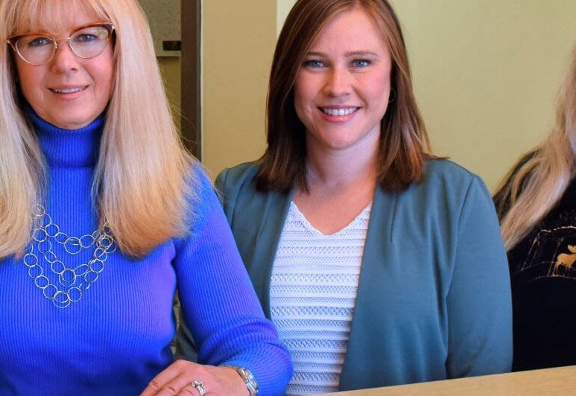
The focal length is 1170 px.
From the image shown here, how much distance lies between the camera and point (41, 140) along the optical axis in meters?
2.15

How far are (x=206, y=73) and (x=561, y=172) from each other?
1.58m

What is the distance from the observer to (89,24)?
206cm

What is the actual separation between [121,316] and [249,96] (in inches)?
82.1

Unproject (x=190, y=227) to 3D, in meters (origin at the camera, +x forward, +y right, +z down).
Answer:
(2.10, -0.18, 0.05)

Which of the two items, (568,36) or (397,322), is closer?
(397,322)

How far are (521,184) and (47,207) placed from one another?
1348mm

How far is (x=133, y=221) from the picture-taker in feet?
6.68

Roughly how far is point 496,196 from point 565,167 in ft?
0.68

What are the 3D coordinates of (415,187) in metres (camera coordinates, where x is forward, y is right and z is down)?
(2.44, 0.26, -0.02)

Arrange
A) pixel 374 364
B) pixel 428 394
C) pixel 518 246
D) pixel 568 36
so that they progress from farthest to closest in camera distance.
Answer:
pixel 568 36 > pixel 518 246 > pixel 374 364 > pixel 428 394

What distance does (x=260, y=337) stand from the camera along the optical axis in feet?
6.79

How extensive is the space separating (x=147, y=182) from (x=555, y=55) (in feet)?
9.47

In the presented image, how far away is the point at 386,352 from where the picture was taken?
7.52ft

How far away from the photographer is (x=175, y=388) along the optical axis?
1.74 m

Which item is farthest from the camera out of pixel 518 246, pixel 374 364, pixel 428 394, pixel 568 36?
pixel 568 36

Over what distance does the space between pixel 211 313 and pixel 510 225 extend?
1040 mm

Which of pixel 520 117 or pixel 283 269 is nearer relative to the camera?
pixel 283 269

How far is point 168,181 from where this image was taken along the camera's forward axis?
6.94 ft

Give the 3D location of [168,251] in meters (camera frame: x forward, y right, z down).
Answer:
(2.09, -0.21, 0.10)

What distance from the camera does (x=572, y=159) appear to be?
9.58 ft

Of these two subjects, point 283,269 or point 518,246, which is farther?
point 518,246

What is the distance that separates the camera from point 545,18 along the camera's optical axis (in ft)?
15.2
